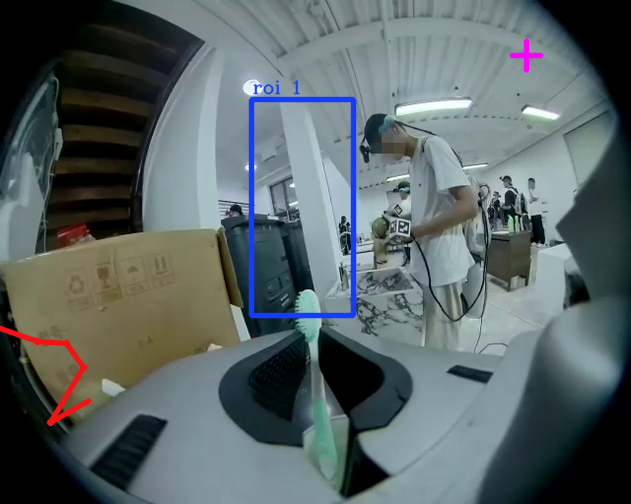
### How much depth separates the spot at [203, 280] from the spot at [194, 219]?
171 mm

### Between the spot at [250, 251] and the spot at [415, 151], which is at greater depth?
The spot at [250, 251]

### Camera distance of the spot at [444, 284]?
537 mm

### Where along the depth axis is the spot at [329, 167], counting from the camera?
4713 mm

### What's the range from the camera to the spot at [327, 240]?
1180 mm

